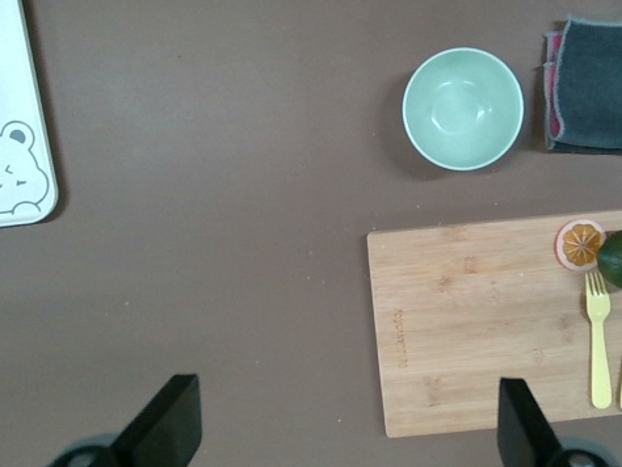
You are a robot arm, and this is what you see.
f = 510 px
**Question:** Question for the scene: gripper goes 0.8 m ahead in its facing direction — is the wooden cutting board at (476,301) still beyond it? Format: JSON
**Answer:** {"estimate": false}

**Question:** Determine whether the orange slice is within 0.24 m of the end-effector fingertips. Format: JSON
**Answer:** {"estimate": false}

